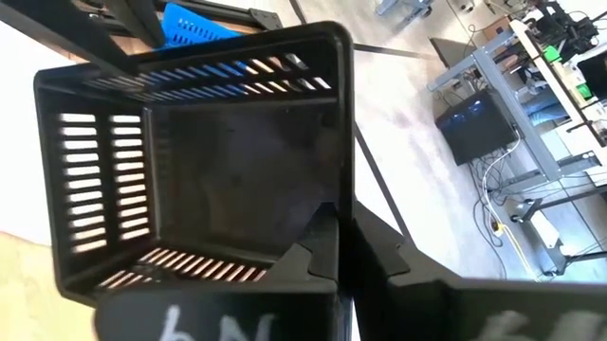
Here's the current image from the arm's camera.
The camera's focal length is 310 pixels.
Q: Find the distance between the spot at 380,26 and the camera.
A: 232.4 centimetres
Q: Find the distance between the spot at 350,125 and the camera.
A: 8.7 centimetres
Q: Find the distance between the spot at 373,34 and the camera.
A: 220.1 centimetres
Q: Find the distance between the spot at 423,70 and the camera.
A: 237.3 centimetres
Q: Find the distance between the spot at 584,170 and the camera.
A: 191.2 centimetres
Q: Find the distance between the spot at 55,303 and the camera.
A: 25.1 centimetres
